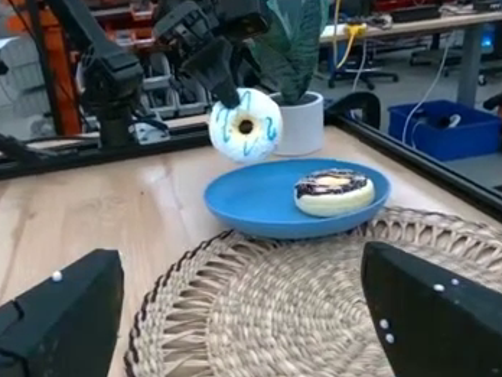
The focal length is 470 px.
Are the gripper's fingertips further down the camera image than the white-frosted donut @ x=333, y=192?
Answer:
Yes.
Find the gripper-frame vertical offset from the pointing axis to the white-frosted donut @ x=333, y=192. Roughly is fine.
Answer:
5 inches down.
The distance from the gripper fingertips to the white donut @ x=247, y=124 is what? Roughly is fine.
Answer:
Approximately 17 inches.
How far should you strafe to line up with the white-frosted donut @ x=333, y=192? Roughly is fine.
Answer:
5 inches right.
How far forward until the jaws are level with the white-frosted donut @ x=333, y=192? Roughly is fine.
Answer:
Approximately 13 inches.
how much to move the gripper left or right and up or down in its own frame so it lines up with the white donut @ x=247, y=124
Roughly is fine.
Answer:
2 inches right and 3 inches down.
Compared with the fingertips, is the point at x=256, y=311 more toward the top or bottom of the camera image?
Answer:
Bottom.
